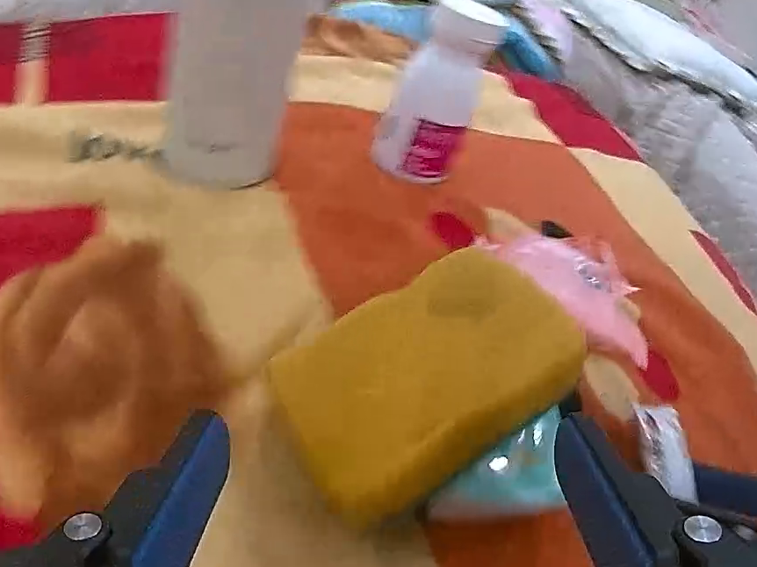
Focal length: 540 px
For the small white bottle @ (430, 111), the width is 4.5 cm.
The camera sees the small white bottle @ (430, 111) at a depth of 28.2 cm.
